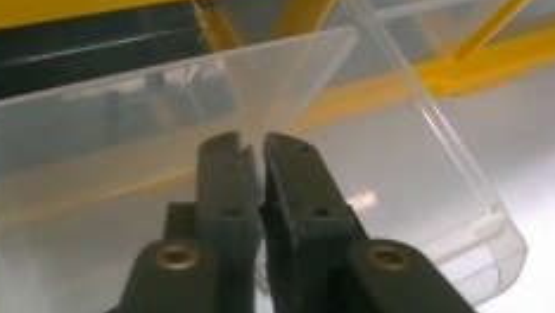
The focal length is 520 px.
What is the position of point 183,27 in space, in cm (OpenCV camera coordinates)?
(-4.3, -5.9, 22.8)

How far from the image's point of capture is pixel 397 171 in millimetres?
262

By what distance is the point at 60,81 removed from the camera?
19.7cm

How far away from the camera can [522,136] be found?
303 millimetres

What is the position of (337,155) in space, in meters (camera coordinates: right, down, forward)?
(0.028, -0.001, 0.253)

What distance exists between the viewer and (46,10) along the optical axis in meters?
0.105

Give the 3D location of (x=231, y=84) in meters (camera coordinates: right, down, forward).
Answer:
(-0.014, -0.021, 0.150)

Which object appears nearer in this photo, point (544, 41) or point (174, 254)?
point (174, 254)

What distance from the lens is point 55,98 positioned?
0.370 ft

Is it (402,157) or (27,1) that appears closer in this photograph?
(27,1)

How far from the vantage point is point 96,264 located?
0.623 feet

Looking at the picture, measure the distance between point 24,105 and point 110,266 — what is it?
0.323 feet

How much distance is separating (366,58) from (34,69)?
0.127 meters

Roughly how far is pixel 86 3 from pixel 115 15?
111 mm

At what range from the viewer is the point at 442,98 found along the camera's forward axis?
296 mm

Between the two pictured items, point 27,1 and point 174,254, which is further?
point 27,1

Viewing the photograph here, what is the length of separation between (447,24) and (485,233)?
0.429 ft

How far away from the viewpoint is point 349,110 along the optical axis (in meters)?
0.254

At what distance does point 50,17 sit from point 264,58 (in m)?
0.059

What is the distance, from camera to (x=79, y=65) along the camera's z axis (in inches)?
7.93

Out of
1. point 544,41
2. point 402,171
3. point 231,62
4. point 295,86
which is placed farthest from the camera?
point 544,41

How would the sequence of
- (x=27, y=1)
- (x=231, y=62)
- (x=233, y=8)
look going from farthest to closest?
(x=233, y=8)
(x=231, y=62)
(x=27, y=1)
